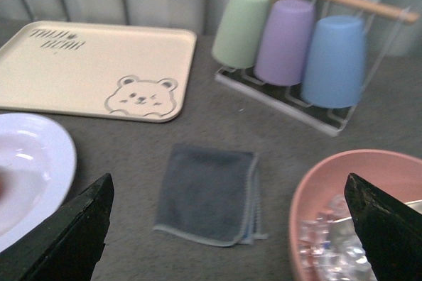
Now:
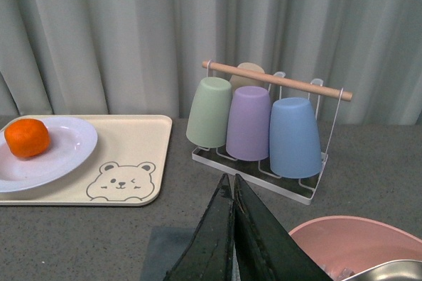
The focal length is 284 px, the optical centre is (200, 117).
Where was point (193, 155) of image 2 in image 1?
[217, 75]
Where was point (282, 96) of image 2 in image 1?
[327, 15]
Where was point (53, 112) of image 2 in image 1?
[68, 19]
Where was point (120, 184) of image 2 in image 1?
[140, 99]
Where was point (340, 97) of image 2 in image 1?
[401, 19]
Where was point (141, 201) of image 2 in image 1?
[161, 117]
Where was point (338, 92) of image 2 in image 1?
[399, 13]
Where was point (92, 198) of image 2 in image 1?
[111, 111]
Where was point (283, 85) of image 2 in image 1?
[332, 0]
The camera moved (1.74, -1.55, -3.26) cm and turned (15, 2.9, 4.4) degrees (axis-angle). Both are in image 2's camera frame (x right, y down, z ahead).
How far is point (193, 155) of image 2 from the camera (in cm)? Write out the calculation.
Same point in image 1: (217, 75)
Lens distortion: small
Corrected for the turn = (217, 75) rotated by (-15, -2.9, -4.4) degrees = (202, 149)
Disparity in x = 202 - 193 = 9 px, too small to triangulate
Depth by eye: about 55.2 cm
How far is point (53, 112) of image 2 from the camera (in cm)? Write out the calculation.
Same point in image 1: (68, 19)
Lens distortion: small
Corrected for the turn = (68, 19) rotated by (-15, -2.9, -4.4) degrees = (53, 106)
Disparity in y = 106 - 112 = -6 px, too small to triangulate
Depth by eye: about 72.0 cm
